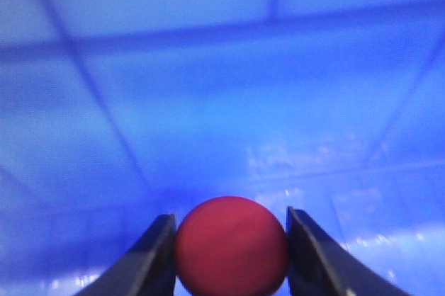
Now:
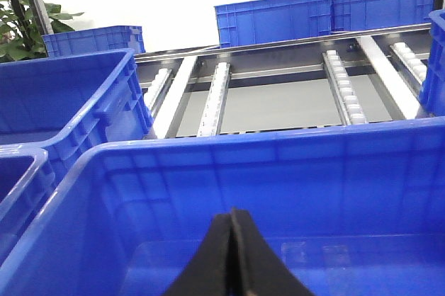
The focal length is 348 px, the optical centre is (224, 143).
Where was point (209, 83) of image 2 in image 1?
out of view
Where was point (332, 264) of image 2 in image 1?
[354, 232]
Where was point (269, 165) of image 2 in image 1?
[244, 43]
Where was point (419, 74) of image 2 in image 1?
out of view
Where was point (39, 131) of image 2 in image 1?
out of view
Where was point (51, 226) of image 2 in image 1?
out of view
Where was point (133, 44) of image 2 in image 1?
out of view
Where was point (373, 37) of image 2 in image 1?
out of view
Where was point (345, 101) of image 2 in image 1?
out of view
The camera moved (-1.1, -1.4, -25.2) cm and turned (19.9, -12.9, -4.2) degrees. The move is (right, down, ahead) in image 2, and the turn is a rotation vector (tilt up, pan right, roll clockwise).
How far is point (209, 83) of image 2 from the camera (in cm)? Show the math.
Match in image 1: out of view, so can't triangulate
Depth ≈ 102.3 cm
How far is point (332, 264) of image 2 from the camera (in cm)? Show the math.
Match in image 1: (354, 232)
Lens distortion: small
Without the rotation = (354, 232) rotated by (-19.9, 12.9, 4.2) degrees = (477, 422)
Disparity in y = 422 − 264 = 158 px
Pixels from centre = 422 − 143 = 279 px
Depth = (focal length × move down − pixels from centre × move ahead) ÷ disparity = (348 × (-1.4) − 279 × (-25.2)) ÷ 158 = (-487.2 − (-7030.8)) ÷ 158 = 6543.6 ÷ 158 = 41.4 cm
